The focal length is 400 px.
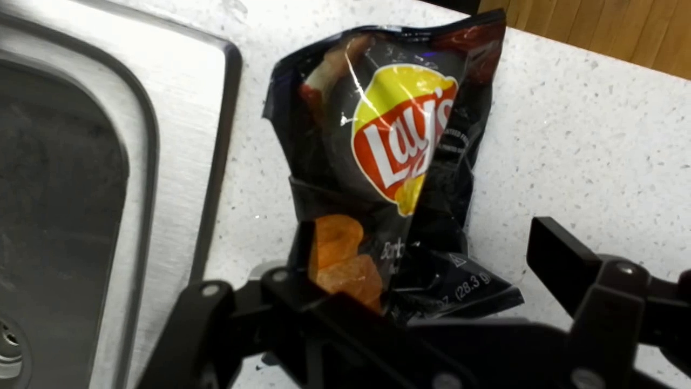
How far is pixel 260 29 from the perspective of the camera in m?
0.19

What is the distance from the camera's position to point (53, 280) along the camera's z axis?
352mm

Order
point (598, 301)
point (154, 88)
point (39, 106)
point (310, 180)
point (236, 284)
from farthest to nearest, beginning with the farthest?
point (39, 106) > point (236, 284) > point (154, 88) > point (310, 180) > point (598, 301)

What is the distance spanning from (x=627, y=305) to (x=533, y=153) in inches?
4.75

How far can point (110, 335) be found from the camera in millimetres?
218

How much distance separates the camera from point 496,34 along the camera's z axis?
6.85 inches

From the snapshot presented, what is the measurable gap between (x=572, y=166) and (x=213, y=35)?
0.626 feet

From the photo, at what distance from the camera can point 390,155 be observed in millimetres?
154

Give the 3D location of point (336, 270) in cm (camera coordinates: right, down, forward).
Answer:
(-0.5, 3.3, 17.4)

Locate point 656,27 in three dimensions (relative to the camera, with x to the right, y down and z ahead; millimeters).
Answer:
(774, -423, 995)

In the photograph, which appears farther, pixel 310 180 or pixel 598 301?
pixel 310 180

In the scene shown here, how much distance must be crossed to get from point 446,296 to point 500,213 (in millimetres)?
59

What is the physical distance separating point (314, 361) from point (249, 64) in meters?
0.15

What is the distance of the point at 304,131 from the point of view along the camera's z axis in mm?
160

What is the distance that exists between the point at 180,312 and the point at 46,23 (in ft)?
0.58

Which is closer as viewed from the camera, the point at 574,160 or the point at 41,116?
the point at 574,160

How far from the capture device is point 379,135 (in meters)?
0.15

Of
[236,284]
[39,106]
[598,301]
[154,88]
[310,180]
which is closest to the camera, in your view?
[598,301]

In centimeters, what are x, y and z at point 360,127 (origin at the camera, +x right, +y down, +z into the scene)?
(0.5, -2.7, 15.5)

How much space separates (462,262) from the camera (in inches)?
7.19

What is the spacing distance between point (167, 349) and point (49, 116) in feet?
1.06

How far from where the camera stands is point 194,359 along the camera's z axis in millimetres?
85

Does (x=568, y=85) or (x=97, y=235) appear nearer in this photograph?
(x=568, y=85)
